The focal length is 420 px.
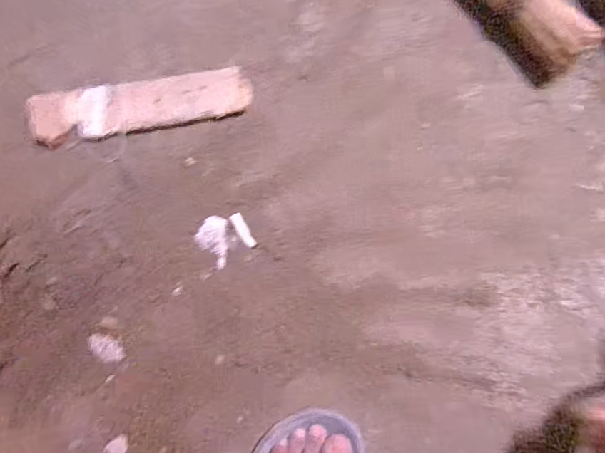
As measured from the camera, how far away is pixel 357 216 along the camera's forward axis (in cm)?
49.6

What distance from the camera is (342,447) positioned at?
17.60 inches

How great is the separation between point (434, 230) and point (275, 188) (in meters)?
0.19

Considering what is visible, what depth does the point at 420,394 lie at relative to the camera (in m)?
0.47

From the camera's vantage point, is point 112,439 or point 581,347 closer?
point 581,347

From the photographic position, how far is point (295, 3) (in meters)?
0.53

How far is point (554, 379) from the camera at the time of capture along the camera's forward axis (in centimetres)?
44.9

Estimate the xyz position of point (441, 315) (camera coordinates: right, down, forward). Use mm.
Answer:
(158, 101, 477)

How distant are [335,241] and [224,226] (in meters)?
0.13

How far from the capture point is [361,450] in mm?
456

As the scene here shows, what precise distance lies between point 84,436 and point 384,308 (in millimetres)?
388

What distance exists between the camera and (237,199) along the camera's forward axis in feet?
1.64

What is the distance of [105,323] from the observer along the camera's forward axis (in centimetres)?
47.3

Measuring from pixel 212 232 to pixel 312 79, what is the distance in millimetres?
222

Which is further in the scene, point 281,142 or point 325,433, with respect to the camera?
point 281,142

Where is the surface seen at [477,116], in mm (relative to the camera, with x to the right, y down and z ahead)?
(200, -126, 479)

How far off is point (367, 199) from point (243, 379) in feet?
0.82

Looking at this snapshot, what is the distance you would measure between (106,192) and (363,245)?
319 mm

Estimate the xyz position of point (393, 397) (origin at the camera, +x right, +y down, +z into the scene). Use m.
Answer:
(0.103, 0.194, 0.476)

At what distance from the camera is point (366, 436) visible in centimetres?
47.1
